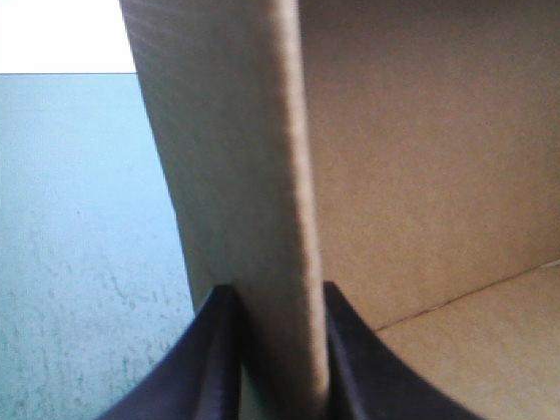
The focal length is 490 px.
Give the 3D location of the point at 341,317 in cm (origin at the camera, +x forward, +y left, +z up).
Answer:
(9.8, -1.2, -2.1)

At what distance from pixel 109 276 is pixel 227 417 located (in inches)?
14.40

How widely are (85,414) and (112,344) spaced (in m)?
0.05

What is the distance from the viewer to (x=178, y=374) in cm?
8.0

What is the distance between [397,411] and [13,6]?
124.5 cm

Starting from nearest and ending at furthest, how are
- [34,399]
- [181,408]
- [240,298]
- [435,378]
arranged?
[181,408]
[240,298]
[435,378]
[34,399]

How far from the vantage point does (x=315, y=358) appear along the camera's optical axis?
0.295 ft

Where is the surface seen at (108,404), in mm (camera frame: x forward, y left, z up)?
(365, 124, -141)

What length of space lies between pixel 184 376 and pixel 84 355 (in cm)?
34.0

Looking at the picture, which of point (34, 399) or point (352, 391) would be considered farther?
point (34, 399)

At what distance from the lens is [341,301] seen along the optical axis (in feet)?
0.35

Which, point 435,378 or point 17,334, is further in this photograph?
point 17,334

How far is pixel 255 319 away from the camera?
109 mm

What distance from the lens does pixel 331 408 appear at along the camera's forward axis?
0.298 feet

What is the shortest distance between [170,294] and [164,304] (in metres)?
0.01

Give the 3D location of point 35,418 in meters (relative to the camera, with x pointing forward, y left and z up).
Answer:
(0.348, 0.169, -0.144)

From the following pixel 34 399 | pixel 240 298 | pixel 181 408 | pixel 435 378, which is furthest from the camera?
pixel 34 399

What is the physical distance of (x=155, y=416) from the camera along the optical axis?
0.224 feet

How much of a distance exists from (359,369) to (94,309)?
36.8cm

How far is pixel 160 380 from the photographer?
79 mm

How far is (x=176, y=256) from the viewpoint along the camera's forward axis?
45.9cm

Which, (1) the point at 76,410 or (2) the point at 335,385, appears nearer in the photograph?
(2) the point at 335,385

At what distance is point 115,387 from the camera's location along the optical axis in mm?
374
